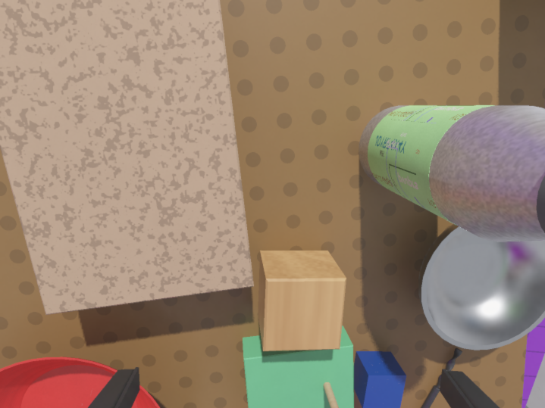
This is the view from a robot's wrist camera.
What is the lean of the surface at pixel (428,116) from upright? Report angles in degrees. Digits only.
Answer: 0
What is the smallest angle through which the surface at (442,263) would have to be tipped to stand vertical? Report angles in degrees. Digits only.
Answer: 90
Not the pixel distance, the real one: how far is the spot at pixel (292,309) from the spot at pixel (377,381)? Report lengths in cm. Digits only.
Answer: 8
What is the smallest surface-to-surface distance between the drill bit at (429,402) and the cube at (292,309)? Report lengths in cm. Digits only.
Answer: 10
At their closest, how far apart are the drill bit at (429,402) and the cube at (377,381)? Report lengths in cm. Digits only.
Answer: 3
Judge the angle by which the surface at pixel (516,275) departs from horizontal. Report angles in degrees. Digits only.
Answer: 44
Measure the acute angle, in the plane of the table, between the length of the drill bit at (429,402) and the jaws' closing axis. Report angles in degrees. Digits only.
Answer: 68
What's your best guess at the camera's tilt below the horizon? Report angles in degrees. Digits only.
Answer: 75
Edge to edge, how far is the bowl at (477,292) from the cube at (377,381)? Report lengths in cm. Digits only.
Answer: 3
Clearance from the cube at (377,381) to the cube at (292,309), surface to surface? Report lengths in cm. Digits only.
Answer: 4
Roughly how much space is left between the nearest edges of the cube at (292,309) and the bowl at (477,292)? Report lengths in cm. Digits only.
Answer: 5
